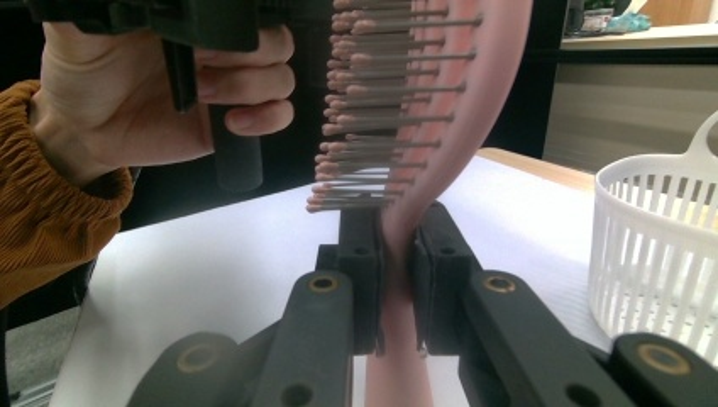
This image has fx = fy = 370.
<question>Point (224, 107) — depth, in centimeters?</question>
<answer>Looking through the camera, point (224, 107) is about 17.2 centimeters away.</answer>
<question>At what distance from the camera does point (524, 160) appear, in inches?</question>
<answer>The camera sees point (524, 160) at a depth of 22.3 inches.</answer>
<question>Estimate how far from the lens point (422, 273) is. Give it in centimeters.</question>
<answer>In camera coordinates, point (422, 273) has a depth of 8.0 centimeters.</answer>
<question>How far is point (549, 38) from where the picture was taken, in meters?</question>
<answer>The range from the camera to point (549, 38) is 1.129 meters.</answer>
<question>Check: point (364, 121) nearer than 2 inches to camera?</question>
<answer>no</answer>
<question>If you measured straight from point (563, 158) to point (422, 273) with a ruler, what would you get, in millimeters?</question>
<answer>Point (422, 273) lies at a distance from point (563, 158) of about 1726 millimeters.</answer>
